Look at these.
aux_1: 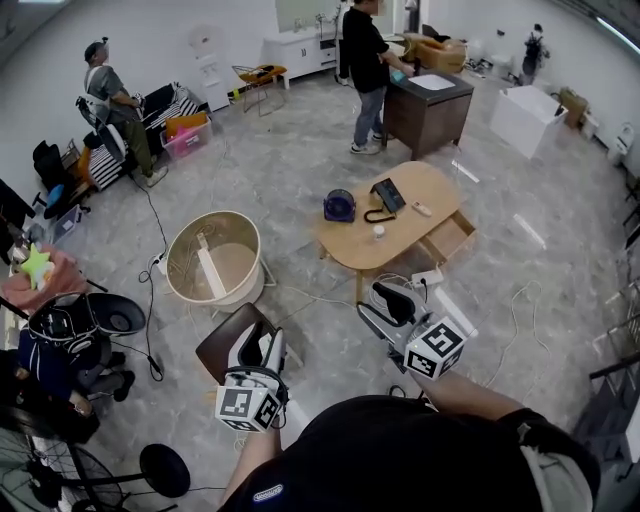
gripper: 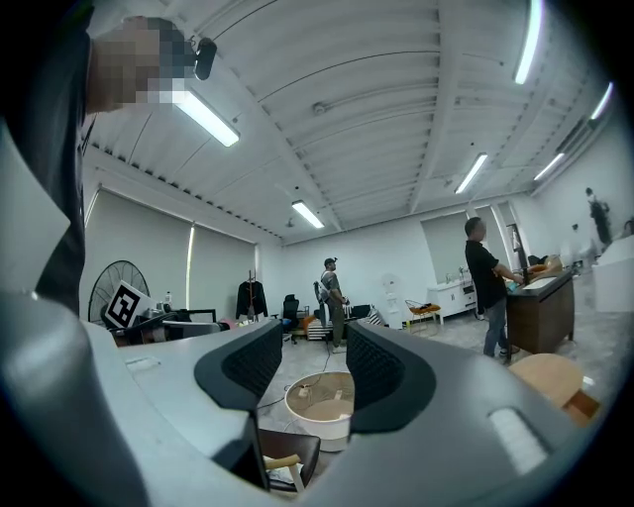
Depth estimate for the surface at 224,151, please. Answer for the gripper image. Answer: 147 centimeters
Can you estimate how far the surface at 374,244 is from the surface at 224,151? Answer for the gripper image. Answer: 362 centimeters
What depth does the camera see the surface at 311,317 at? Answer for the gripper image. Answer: 358 centimeters
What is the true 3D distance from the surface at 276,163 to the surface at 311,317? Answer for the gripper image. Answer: 338 centimeters
